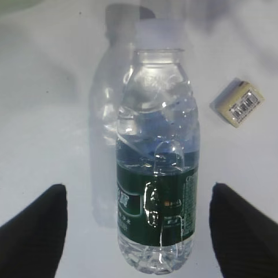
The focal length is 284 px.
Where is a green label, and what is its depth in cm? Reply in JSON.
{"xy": [138, 193], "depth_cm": 19.0}
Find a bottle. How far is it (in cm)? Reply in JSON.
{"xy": [158, 197], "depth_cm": 18.8}
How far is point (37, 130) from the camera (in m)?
0.220
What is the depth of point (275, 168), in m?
0.263
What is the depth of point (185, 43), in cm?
21.6
